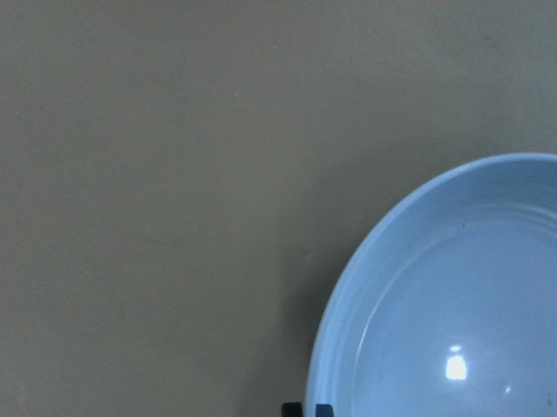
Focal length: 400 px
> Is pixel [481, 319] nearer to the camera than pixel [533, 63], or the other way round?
pixel [481, 319]
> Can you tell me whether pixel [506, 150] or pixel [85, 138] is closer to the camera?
pixel [85, 138]
